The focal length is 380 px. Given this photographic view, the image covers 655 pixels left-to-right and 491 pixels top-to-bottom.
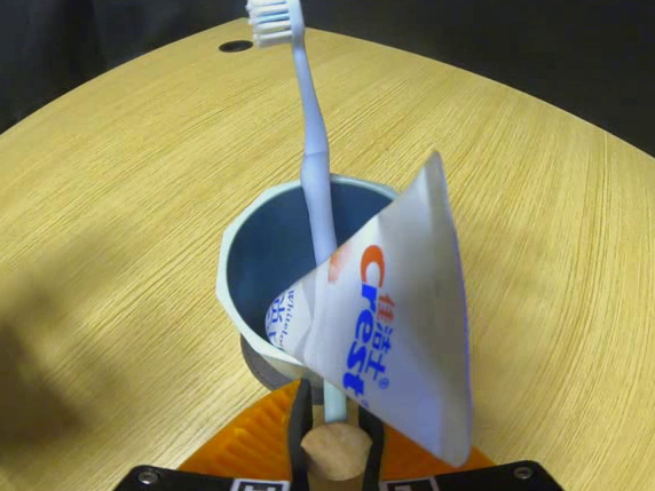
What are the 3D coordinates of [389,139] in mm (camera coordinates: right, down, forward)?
(65, -124, 361)

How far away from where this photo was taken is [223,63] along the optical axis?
49.5 cm

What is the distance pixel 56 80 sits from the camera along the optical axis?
1.906ft

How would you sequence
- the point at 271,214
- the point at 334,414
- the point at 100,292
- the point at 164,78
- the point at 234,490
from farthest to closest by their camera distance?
the point at 164,78
the point at 100,292
the point at 271,214
the point at 334,414
the point at 234,490

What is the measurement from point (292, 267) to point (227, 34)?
624mm

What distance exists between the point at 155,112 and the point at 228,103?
0.102 metres

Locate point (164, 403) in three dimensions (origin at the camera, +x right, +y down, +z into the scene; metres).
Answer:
(-0.105, 0.118, 0.200)

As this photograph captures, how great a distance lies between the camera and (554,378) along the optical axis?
204 mm

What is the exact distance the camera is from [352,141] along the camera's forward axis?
35.7 centimetres

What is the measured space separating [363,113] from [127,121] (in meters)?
0.302

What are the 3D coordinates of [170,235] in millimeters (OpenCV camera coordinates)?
(-131, -8, 285)

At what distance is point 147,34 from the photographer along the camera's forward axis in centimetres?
58.4

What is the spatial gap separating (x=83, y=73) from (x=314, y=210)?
2.661 feet

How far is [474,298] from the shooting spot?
9.71 inches

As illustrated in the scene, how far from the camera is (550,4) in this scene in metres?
0.265

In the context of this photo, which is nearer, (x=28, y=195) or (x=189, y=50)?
(x=28, y=195)

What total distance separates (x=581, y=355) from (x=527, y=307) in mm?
63

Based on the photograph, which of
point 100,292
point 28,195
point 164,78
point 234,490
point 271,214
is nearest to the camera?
point 234,490

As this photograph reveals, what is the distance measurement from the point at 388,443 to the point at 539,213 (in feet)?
0.942

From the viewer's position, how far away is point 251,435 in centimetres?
9.9

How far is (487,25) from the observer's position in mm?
349

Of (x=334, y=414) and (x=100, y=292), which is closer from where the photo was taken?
(x=334, y=414)

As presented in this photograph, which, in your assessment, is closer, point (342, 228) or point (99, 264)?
point (342, 228)
